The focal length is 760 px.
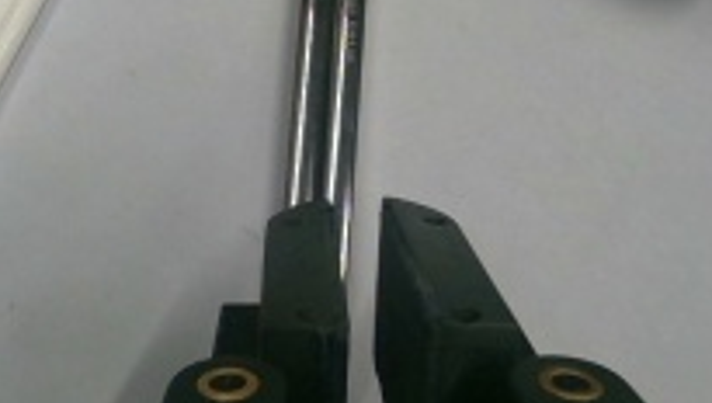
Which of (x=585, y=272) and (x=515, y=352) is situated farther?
(x=585, y=272)

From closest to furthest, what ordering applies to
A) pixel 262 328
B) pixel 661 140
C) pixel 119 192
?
pixel 262 328, pixel 119 192, pixel 661 140

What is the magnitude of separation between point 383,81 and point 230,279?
2.07 inches

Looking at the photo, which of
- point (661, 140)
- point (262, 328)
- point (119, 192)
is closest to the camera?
point (262, 328)

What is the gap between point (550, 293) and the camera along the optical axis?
13.6 centimetres

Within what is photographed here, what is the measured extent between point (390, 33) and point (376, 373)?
0.282 feet

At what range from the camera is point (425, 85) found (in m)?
0.155

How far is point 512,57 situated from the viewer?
162mm

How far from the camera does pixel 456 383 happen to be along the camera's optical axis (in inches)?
3.01

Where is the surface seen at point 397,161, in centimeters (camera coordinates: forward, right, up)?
(14.5, 0.8, 0.8)

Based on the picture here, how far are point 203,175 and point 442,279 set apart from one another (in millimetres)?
66

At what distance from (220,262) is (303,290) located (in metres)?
0.051

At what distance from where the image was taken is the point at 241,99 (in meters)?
0.147

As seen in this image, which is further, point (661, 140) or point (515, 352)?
point (661, 140)

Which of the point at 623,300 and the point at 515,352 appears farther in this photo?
the point at 623,300

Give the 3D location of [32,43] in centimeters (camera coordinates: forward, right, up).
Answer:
(14.6, -6.5, 3.2)

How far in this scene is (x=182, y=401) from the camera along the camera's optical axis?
6.6 centimetres

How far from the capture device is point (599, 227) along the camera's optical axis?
14.4cm

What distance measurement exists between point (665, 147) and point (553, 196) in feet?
0.090

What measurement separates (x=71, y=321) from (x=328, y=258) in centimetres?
5.6

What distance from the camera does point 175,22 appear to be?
154 mm

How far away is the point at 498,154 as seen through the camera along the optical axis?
0.149m

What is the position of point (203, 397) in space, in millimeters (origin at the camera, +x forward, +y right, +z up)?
(67, -14, -18)
